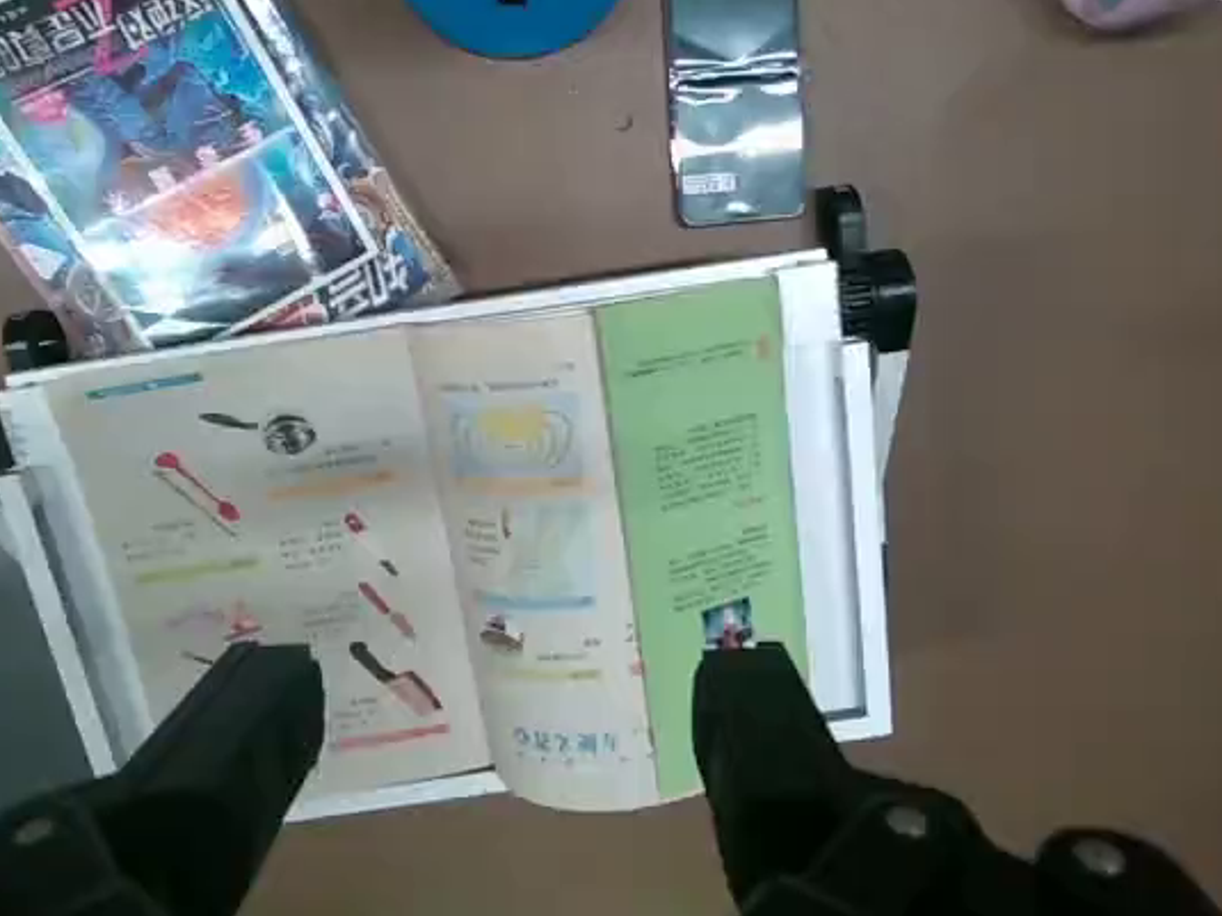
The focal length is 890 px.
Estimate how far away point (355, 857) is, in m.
0.624
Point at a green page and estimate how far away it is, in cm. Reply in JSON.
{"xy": [693, 359], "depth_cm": 38.9}
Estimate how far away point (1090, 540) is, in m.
0.577
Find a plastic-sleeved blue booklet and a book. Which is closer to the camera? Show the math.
Plastic-sleeved blue booklet: pixel (94, 55), depth ~ 46.4 cm
Book: pixel (505, 512), depth ~ 39.8 cm
Compare the depths: 39.8 < 46.4
Closer to the camera: book
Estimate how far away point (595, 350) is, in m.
0.377
